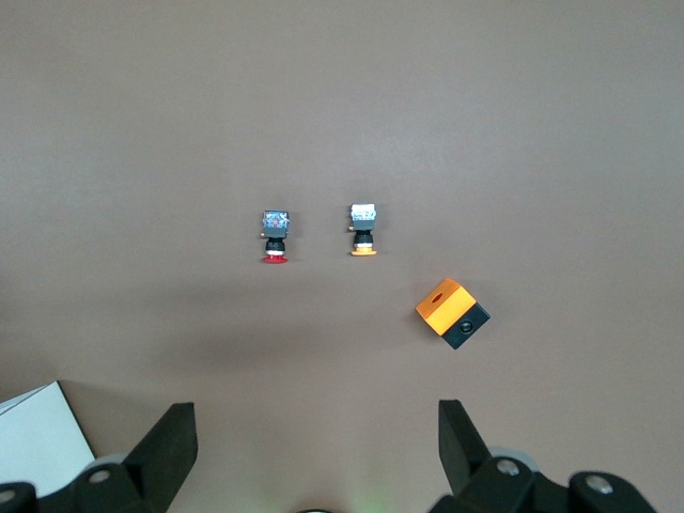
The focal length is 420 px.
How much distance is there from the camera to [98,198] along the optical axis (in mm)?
627

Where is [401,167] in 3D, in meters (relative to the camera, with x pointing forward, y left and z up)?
(0.635, -0.087, 0.139)

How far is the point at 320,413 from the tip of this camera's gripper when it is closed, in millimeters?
558

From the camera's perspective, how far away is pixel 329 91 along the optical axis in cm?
61.6

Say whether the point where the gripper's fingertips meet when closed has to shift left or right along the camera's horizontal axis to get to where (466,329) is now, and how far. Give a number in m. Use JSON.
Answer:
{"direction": "right", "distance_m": 0.186}

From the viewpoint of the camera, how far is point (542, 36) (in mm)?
614

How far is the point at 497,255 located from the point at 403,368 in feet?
0.78

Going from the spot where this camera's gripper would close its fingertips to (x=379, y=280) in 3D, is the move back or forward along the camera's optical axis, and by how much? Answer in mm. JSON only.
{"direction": "forward", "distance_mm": 493}

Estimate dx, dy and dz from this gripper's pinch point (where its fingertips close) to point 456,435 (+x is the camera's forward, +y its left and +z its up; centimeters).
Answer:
(-3.9, -4.5, 0.6)

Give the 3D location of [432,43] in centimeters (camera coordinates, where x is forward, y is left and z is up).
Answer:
(61.1, -13.1, 32.0)

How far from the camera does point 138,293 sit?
0.65m

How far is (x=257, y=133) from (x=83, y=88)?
10.30 inches

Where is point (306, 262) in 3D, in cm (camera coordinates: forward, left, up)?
(65.0, 6.0, -0.7)

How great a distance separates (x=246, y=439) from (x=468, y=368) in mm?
388

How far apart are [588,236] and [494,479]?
663 mm

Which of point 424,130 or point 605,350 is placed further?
point 605,350

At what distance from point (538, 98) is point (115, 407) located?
0.83m

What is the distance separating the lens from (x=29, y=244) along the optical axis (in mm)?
631

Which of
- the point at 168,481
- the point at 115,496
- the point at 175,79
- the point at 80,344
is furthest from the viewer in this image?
the point at 80,344

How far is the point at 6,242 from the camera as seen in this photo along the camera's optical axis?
0.63 meters

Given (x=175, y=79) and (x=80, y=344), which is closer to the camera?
(x=175, y=79)

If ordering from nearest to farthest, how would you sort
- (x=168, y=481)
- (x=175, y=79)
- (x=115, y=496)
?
(x=115, y=496), (x=168, y=481), (x=175, y=79)

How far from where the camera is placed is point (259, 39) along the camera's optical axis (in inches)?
23.73

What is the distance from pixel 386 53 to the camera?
24.06 inches

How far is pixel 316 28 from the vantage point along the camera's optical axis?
60.3 cm

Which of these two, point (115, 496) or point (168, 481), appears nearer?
point (115, 496)

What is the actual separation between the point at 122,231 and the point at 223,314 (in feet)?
0.66
